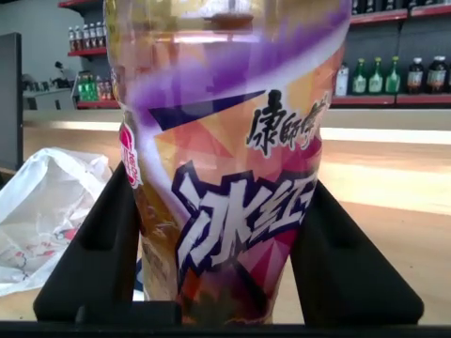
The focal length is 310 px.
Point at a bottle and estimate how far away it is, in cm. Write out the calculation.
Location: (415, 69)
Opposite edges: (413, 94), (417, 58)
Apparent size = sqrt((417 - 413)^2 + (94 - 58)^2) = 36 px
True size: about 18.8 cm
Depth = focal length * true size / apparent size = 310 * 18.8 / 36 = 161.9 cm
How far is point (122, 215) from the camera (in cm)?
9.1
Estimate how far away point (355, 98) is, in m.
1.693
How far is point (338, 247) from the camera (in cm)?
8.3
